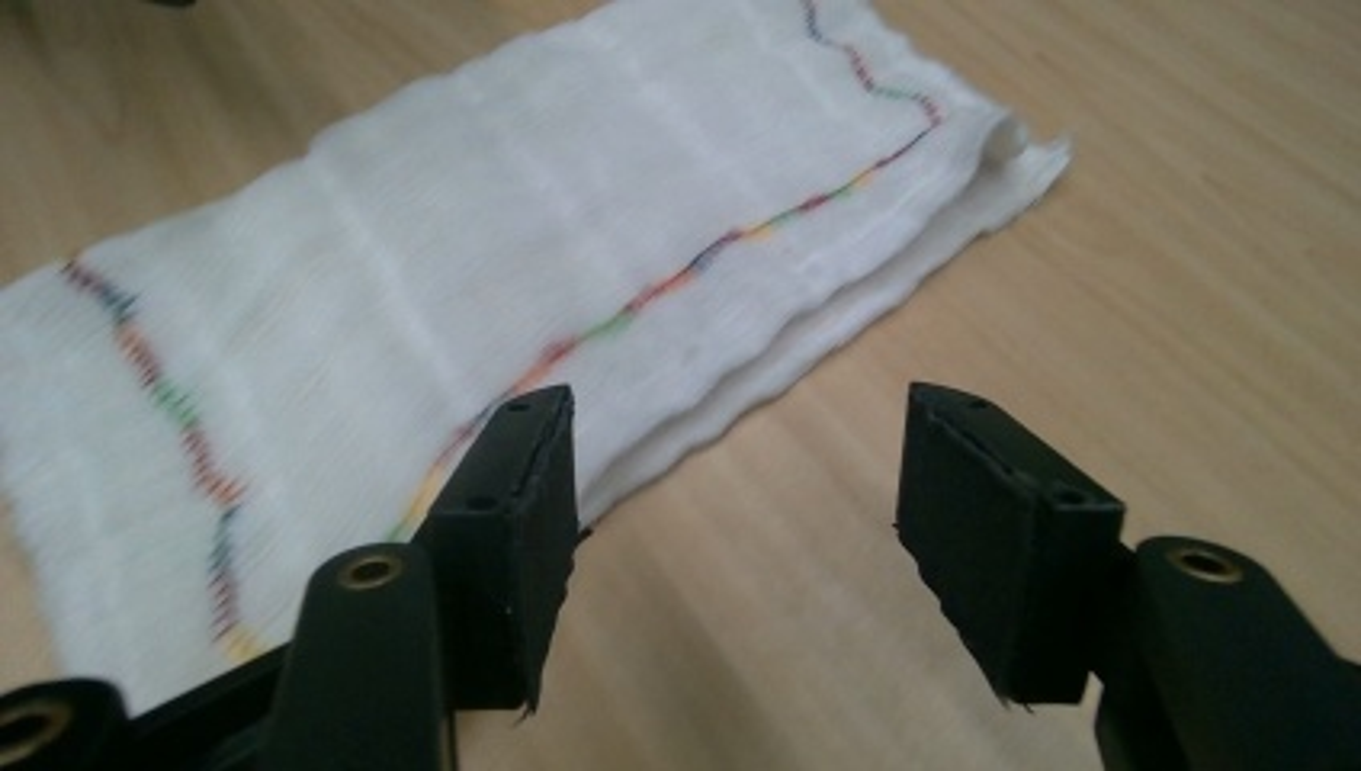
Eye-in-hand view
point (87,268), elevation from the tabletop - 0 mm
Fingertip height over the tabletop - 50 mm
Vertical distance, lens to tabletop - 149 mm
